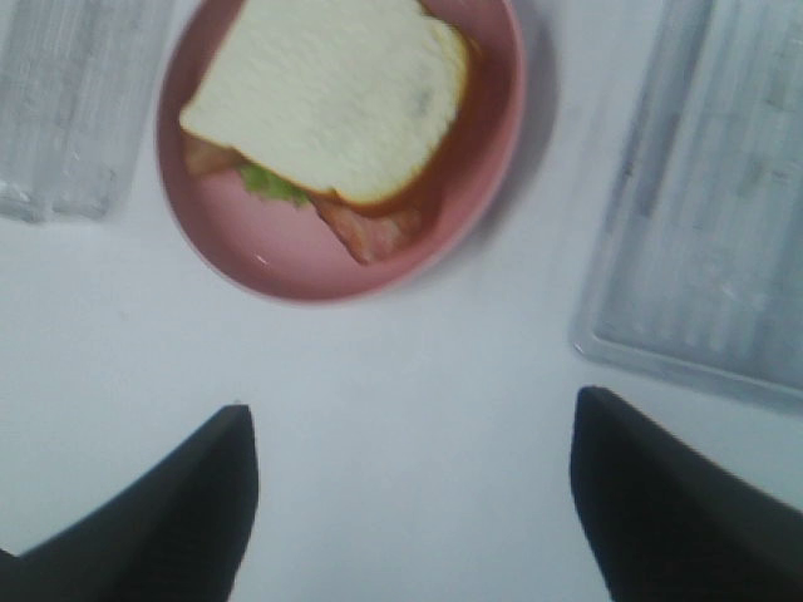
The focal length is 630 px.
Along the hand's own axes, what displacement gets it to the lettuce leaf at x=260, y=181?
6.9 cm left; 0.3 cm up; 22.5 cm forward.
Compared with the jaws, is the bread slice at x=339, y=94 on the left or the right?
Left.
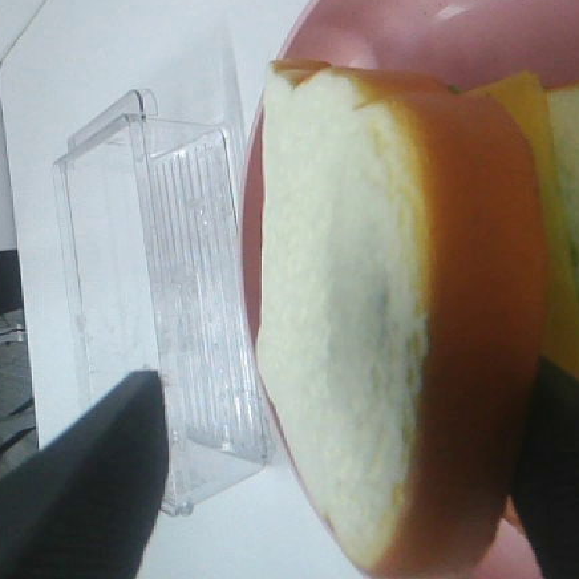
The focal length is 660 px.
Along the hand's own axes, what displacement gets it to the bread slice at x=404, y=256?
1.2 cm right; 3.5 cm up; 1.3 cm back.
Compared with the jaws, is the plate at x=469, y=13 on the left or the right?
Right.
